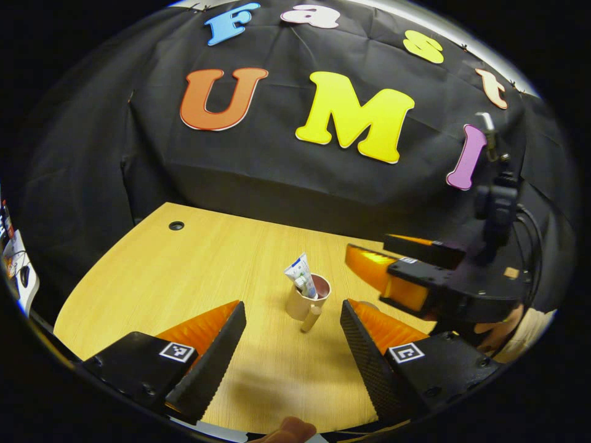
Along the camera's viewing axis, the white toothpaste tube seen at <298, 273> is 30 cm out.
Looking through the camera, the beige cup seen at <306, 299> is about 33 cm away.
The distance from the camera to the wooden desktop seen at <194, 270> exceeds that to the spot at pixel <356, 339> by 32 cm.
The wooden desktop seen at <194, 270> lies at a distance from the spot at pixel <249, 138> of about 47 cm.
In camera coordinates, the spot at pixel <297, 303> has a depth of 35 cm.
